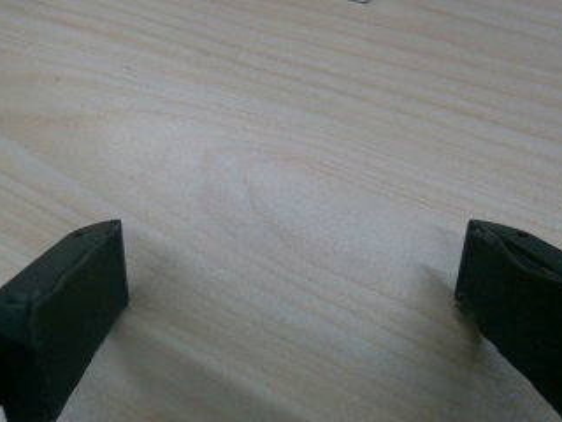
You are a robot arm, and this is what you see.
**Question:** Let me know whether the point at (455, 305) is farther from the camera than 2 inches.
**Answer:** Yep.

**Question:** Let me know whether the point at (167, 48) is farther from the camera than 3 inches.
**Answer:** Yep.

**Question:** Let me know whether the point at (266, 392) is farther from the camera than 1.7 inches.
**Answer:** Yep.

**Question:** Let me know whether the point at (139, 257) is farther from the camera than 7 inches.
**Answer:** Nope.

